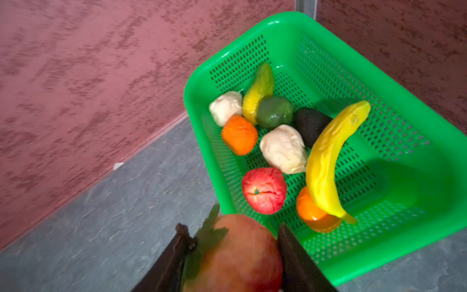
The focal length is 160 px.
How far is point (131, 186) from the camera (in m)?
0.425
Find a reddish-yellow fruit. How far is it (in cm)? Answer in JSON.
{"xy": [242, 265], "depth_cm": 7.2}
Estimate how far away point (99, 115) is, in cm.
35.8
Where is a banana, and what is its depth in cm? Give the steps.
Position in the image: (344, 125)
Opposite edges: (329, 214), (341, 111)
Size in pixels = sqrt((341 - 329)^2 + (214 - 111)^2) = 104 px
Actual size ≈ 13.1 cm
Depth = focal length * actual size / size in pixels = 160 * 13.1 / 104 = 20.2 cm
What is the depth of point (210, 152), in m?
0.264
